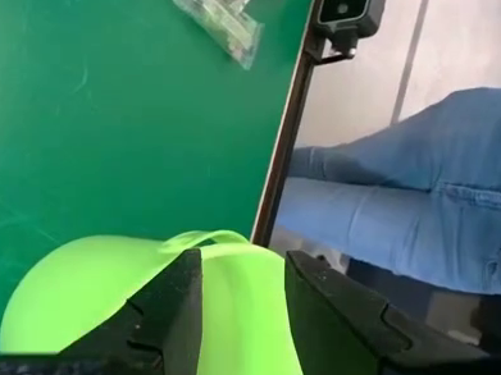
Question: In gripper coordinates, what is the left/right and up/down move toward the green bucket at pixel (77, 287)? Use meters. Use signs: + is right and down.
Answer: -0.067, 0.044

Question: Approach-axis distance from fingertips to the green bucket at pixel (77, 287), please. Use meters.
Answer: 0.060

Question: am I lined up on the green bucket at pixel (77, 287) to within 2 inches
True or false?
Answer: false

